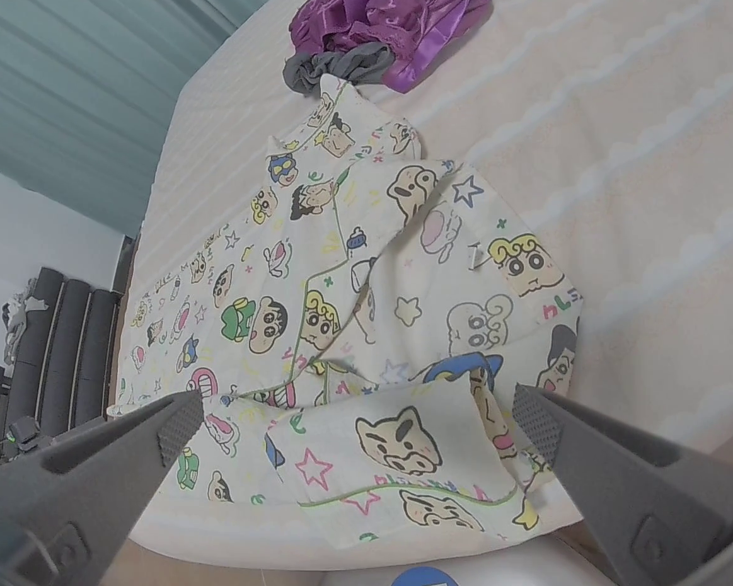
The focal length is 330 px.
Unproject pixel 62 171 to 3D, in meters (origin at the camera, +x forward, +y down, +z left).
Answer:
(1.400, -0.653, 1.844)

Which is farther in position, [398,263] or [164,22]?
[164,22]

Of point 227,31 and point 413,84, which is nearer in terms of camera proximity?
point 413,84

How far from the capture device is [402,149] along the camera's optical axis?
0.252m

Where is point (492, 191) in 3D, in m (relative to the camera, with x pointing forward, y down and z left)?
(0.219, -0.071, -0.092)

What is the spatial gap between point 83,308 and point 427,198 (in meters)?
2.188

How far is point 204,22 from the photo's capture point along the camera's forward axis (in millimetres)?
1053

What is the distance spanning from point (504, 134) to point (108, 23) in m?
1.787

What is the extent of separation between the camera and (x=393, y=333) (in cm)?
22.6

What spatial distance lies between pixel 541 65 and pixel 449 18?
0.375 ft

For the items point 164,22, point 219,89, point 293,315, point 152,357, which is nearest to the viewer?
point 293,315

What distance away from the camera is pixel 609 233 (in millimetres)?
170

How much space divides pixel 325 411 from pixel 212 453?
17.7cm

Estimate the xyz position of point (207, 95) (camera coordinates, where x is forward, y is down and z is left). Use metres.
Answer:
(0.765, -0.557, 0.464)

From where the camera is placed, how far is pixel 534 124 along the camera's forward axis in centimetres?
21.5

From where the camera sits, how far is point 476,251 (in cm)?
21.3

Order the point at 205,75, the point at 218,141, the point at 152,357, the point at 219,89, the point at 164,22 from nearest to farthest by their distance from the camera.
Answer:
the point at 152,357 < the point at 218,141 < the point at 219,89 < the point at 205,75 < the point at 164,22

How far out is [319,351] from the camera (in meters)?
0.260

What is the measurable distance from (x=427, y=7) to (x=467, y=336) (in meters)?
0.318

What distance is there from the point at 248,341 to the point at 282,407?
7.4cm

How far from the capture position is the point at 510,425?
15.8 centimetres

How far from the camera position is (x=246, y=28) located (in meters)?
0.849

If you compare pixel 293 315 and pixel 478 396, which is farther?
pixel 293 315
